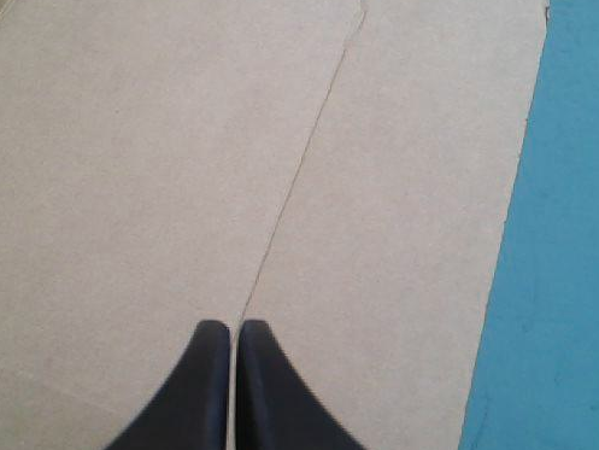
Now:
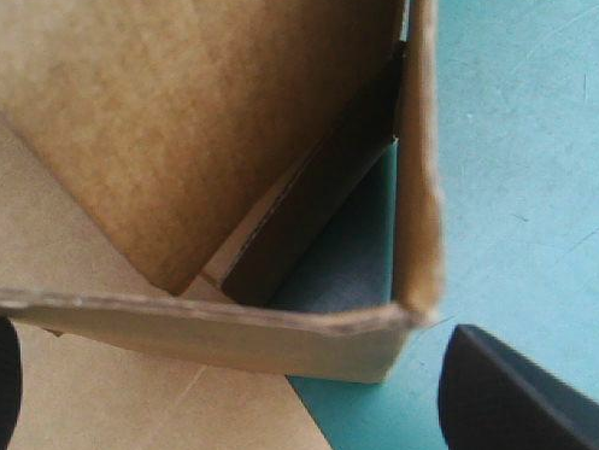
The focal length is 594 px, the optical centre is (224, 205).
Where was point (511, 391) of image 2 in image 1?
on the gripper
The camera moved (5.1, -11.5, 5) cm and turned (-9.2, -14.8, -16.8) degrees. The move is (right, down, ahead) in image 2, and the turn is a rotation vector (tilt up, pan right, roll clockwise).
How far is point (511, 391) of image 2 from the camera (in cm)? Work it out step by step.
In image 1: it moves with the camera, so can't triangulate
Depth ≈ 9.6 cm
